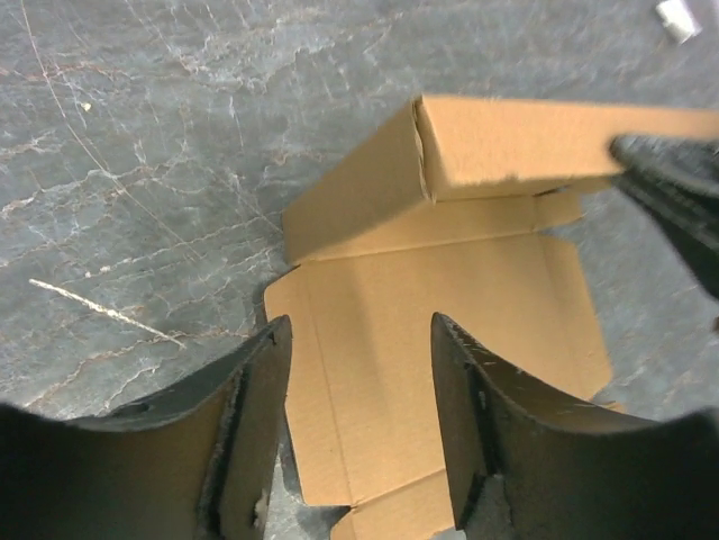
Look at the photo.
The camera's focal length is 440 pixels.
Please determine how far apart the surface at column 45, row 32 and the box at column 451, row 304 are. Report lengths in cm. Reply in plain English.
It comes to 25.5 centimeters.
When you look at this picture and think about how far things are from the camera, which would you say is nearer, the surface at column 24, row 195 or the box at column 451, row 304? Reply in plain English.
The surface at column 24, row 195, it seems.
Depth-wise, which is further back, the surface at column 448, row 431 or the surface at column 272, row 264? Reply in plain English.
The surface at column 272, row 264.
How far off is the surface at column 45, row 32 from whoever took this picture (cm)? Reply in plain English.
Depth: 20.6 centimeters.
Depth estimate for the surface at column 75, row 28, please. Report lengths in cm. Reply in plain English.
The depth is 21.2 centimeters.
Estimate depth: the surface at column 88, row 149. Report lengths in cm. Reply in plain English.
The surface at column 88, row 149 sits about 20.5 centimeters away.
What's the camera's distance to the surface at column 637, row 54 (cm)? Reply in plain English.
Maybe 45.2 centimeters.
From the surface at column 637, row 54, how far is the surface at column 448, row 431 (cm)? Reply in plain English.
About 49.8 centimeters, straight-line.
